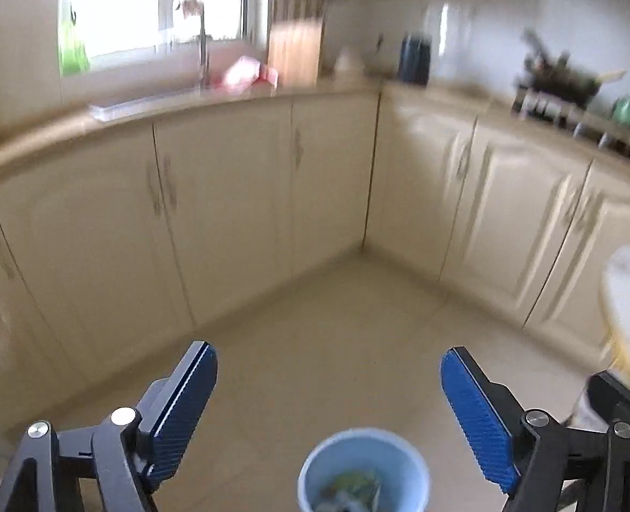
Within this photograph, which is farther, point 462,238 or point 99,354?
point 462,238

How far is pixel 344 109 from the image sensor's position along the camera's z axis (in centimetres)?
113.6

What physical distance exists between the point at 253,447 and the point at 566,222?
1.126 meters

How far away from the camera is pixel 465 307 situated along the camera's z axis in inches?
48.57

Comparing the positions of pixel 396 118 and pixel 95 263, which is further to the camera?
pixel 396 118

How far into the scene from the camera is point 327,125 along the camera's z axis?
112.2cm

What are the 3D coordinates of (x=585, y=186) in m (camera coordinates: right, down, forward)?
(0.791, -0.209, 0.732)

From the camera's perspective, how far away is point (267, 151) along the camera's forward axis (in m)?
1.013

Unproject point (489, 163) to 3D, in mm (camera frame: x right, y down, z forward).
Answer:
(569, -305, 961)

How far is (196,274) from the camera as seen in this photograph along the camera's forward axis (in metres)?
1.028

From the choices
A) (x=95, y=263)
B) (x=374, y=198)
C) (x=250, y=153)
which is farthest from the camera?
(x=374, y=198)

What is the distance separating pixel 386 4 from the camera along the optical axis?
147.2 cm

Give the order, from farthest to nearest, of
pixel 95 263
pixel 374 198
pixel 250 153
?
1. pixel 374 198
2. pixel 250 153
3. pixel 95 263

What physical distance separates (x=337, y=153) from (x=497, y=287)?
0.788 meters

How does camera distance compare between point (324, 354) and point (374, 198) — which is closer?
point (324, 354)

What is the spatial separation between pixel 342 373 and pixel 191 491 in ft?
1.899

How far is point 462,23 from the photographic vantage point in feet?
4.078

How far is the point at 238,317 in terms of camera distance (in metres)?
1.188

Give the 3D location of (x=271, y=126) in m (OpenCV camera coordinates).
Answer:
(-0.136, -0.401, 0.977)

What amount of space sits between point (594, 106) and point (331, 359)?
1.266 metres

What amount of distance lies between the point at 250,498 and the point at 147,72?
1.474 m

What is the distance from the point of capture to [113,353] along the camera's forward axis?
2.955 feet

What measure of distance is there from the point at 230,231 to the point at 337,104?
580 millimetres
